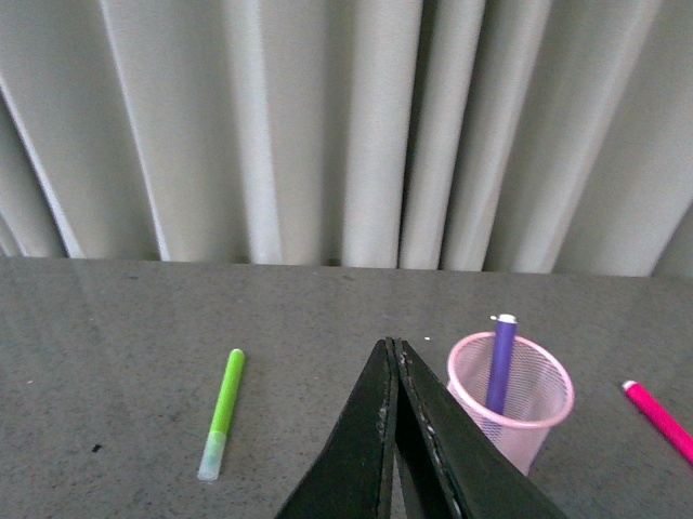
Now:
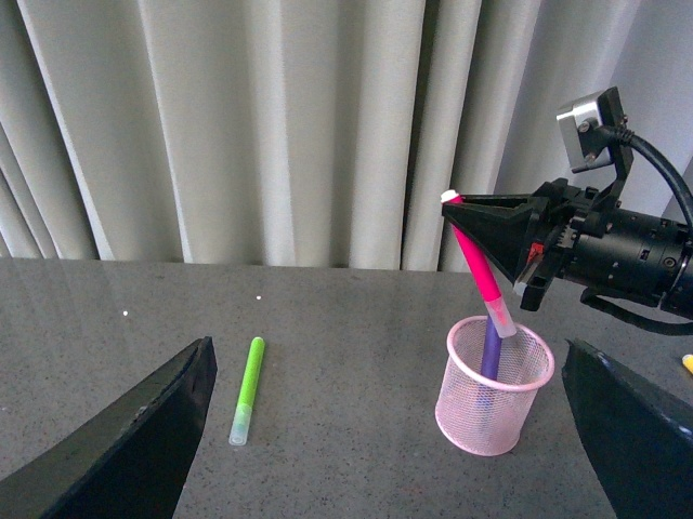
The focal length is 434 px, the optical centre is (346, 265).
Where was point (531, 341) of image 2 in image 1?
[544, 362]
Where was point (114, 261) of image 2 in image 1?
[83, 259]
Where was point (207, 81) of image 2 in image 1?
[177, 59]
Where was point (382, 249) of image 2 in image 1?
[378, 245]
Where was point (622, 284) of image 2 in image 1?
moved
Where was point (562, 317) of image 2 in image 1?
[574, 323]
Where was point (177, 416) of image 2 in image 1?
on the gripper
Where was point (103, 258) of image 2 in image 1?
[72, 256]
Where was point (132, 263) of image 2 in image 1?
[104, 261]
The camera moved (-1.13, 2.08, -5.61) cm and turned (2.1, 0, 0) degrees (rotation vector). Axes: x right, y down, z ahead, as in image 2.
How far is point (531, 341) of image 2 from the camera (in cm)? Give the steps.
Match in image 1: (544, 362)
Lens distortion: small
With the camera's turn undone = (544, 362) rotated by (-2.1, 0, 0) degrees = (546, 379)
Shift in y = 379 - 341 = 38 px
Pixels from centre = 379 - 265 = 114 px
Depth = (focal length * move down - pixels from centre * move ahead) / shift = (434 * 2.08 - 114 * (-5.61)) / 38 = (902.72 - (-639.54)) / 38 = 1542.26 / 38 = 40.6 cm
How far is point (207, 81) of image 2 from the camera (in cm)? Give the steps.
Match in image 1: (177, 59)
Lens distortion: small
With the camera's turn undone = (177, 59) rotated by (-2.1, 0, 0) degrees = (180, 78)
Shift in x = 180 - 207 = -27 px
Pixels from centre = 180 - 346 = -166 px
Depth = (focal length * move right - pixels from centre * move ahead) / shift = (434 * (-1.13) - (-166) * (-5.61)) / (-27) = (-490.42 - 931.26) / (-27) = -1421.68 / (-27) = 52.7 cm
